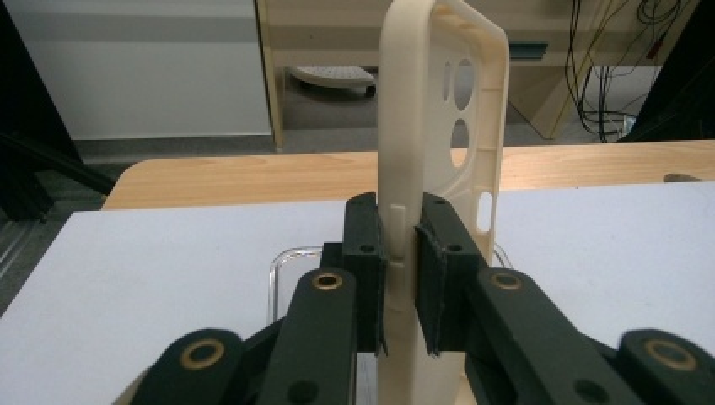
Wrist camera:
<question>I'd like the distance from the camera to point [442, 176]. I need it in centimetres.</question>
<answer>About 13.1 centimetres</answer>
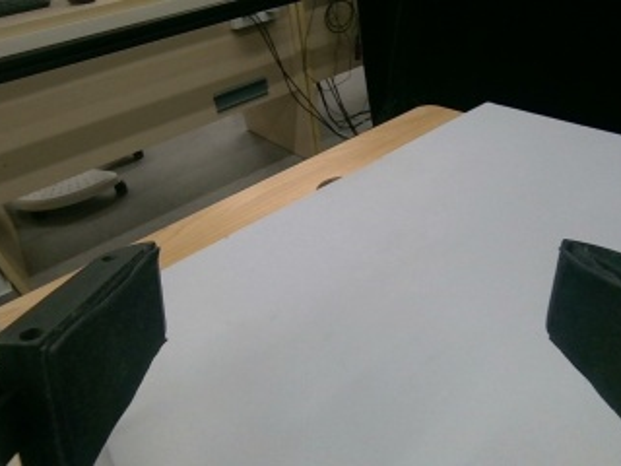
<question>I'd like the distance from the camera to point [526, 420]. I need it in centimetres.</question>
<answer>About 22.7 centimetres</answer>
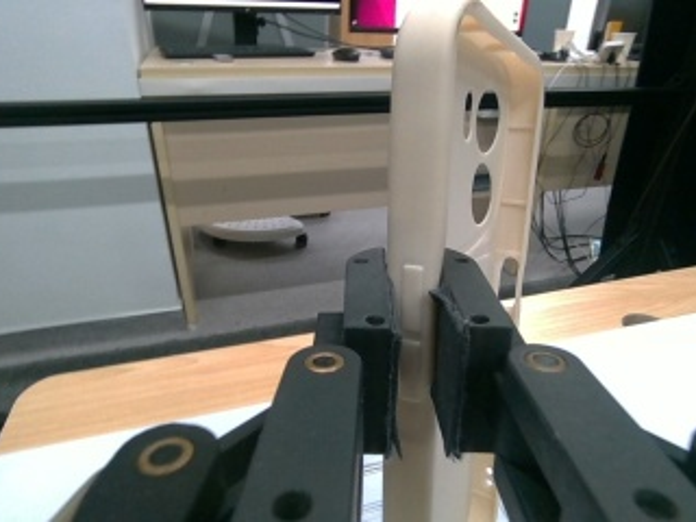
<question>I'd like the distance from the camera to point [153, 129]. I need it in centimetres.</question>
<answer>About 119.5 centimetres</answer>
